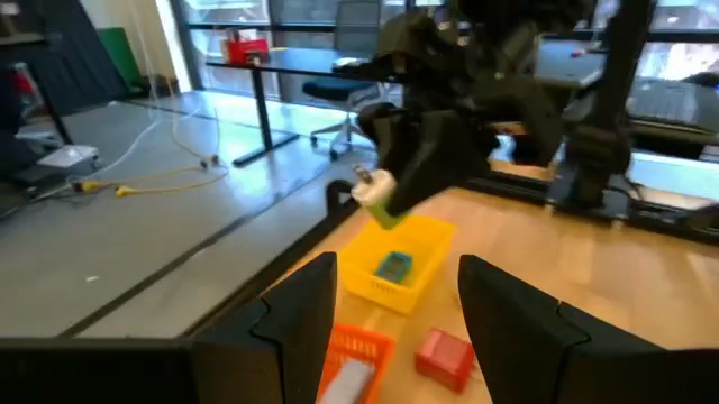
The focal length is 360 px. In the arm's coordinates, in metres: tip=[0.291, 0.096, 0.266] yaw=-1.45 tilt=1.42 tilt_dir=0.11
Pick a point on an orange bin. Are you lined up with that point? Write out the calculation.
Orange bin: pixel (354, 376)
Where the gripper would land if lowered straight down: below the image
Gap right in the image ~ -0.015 m
Gap up in the image ~ 0.132 m
Image right, in the arm's axes = (cos(yaw), sin(yaw)) = (cos(-1.45), sin(-1.45)) = (0.121, -0.993)
Image up, in the arm's axes = (-sin(yaw), cos(yaw)) = (0.993, 0.121)
Move = gap right * image right + gap up * image up = -0.015 * (0.121, -0.993) + 0.132 * (0.993, 0.121) = (0.129, 0.031) m
New position = tip + move = (0.291, 0.096) + (0.129, 0.031) = (0.420, 0.127) m
Length of the move = sqrt(0.129**2 + 0.031**2) = 0.133 m
Lined up (within 0.02 m)? 0.133 >= 0.02, so no
